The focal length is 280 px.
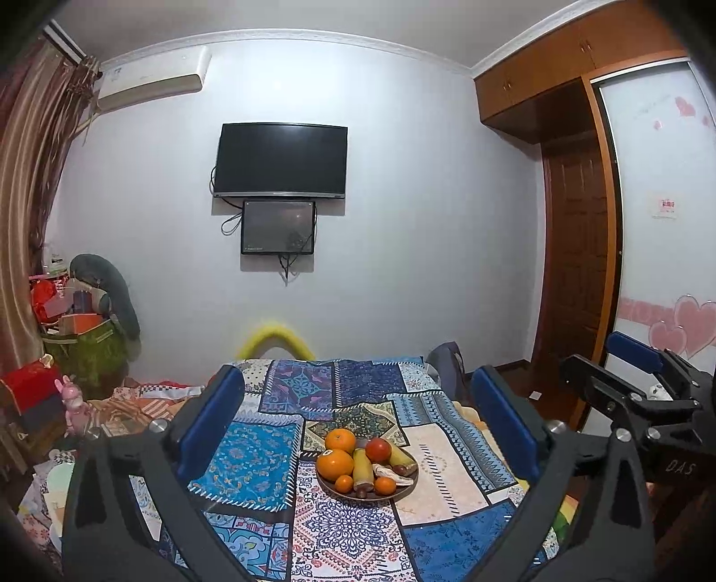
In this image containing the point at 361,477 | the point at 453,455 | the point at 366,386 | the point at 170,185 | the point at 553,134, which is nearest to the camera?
the point at 361,477

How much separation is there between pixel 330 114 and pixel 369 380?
1475 mm

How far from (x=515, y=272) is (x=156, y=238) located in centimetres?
252.4

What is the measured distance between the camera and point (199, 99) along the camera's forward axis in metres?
1.173

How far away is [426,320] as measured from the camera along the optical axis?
177.4 centimetres

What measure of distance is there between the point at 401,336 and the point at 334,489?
1395mm

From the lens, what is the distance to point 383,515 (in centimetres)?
34.0

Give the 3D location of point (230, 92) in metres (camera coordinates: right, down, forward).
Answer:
(-0.781, -1.196, 1.222)

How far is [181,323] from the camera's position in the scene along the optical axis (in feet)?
4.432

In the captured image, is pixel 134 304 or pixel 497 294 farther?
pixel 497 294

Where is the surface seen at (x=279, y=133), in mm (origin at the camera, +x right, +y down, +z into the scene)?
(-435, -855, 1298)

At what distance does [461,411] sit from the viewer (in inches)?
27.08

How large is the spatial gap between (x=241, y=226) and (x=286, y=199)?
0.279 metres

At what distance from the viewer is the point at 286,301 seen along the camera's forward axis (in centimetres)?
151.4

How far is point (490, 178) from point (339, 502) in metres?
2.102

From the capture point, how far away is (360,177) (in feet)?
5.000

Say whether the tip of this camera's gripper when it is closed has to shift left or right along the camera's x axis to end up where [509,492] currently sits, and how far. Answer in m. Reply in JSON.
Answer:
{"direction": "right", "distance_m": 0.282}

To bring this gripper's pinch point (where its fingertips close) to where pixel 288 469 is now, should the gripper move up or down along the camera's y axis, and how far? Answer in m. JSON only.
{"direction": "down", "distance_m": 0.302}

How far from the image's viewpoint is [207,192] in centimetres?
130.1

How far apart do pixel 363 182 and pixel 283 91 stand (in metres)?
0.784

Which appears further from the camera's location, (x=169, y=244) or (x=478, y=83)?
(x=478, y=83)

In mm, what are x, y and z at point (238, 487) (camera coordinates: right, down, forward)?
(-213, 353, 359)

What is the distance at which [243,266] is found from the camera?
1.420 meters

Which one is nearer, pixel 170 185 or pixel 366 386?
pixel 366 386

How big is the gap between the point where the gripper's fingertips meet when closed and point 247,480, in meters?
0.448

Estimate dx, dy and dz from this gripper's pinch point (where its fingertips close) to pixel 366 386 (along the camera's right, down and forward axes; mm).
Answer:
(21, 253, 648)

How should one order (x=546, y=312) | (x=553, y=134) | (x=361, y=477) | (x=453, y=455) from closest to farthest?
(x=361, y=477) → (x=453, y=455) → (x=553, y=134) → (x=546, y=312)
